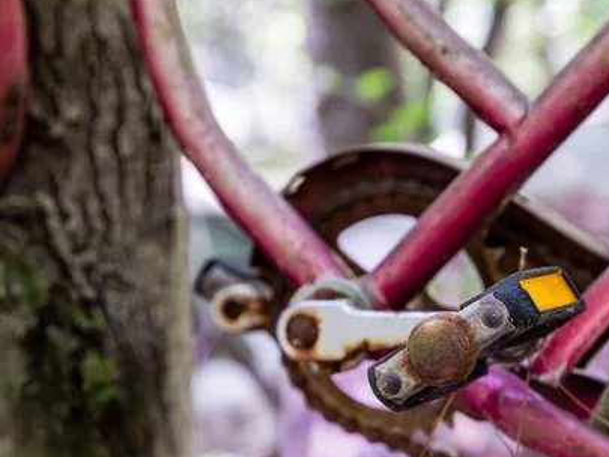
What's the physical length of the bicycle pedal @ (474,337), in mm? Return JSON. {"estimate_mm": 93}
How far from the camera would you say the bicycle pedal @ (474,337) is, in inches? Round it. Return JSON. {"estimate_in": 22}
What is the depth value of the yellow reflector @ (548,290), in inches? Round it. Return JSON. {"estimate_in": 23}
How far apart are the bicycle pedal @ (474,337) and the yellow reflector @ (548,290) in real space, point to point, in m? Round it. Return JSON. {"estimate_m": 0.04}
